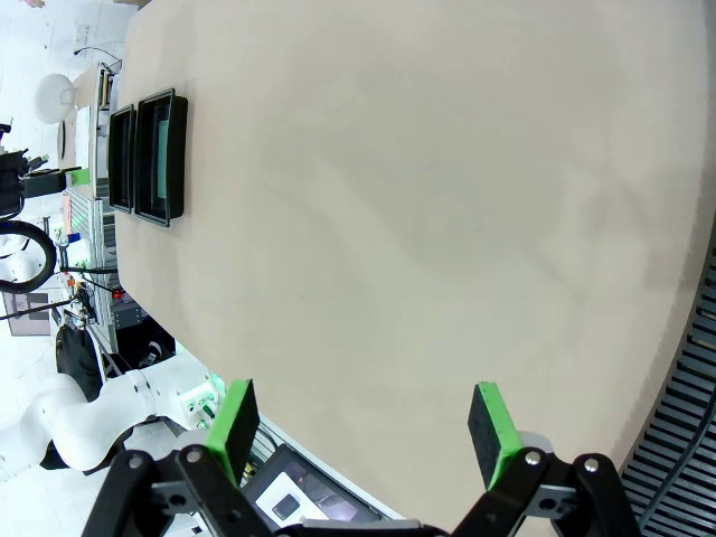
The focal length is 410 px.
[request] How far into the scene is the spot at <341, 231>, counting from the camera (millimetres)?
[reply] 334 millimeters
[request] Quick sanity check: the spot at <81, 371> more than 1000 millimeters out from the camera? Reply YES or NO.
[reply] YES
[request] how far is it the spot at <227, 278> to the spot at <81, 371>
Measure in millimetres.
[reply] 1640 millimeters
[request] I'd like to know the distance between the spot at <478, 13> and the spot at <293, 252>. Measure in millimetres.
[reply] 264 millimeters
